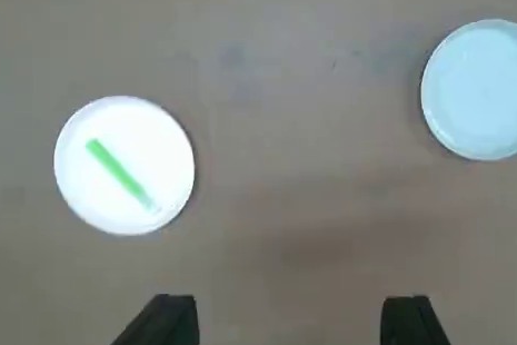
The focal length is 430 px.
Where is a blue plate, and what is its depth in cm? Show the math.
Position in the image: (489, 90)
Opposite edges: (489, 19), (489, 160)
Span in pixels = 160 - 19 = 141 px
Real span ≈ 18.7 cm
Depth = focal length · real span / span in pixels = 430 · 18.7 / 141 = 57.0 cm
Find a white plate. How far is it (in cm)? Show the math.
Position in the image: (159, 146)
Opposite edges: (53, 165), (195, 165)
Span in pixels = 195 - 53 = 142 px
Real span ≈ 18.8 cm
Depth = focal length · real span / span in pixels = 430 · 18.8 / 142 = 56.9 cm
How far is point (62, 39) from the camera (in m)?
0.557
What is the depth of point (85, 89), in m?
0.567
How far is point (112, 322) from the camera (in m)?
0.612
